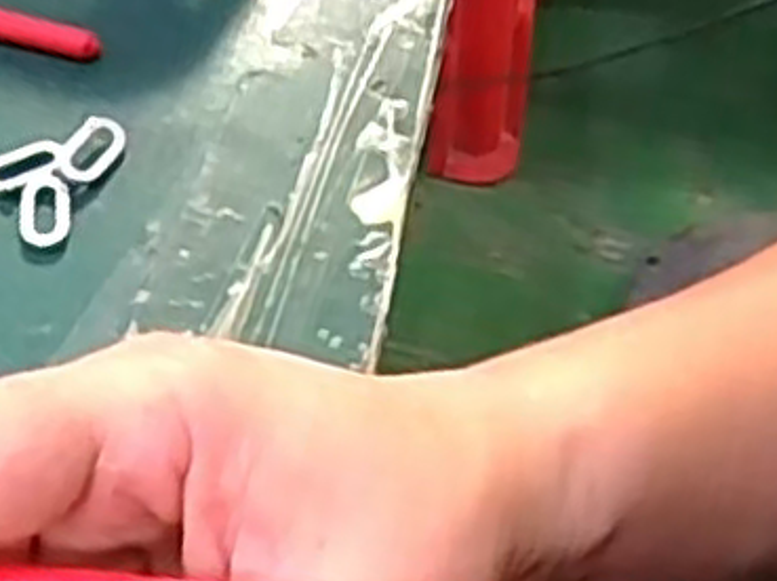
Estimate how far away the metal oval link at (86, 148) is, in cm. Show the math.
Edges: (63, 178), (121, 124)
Real span ≈ 2.3 cm
Span in the image = √((121 − 63)² + (178 − 124)²) = 79 px
Focal length ≈ 1340 px
Depth = focal length × real span / span in the image = 1340 × 2.3 / 79 = 39.0 cm
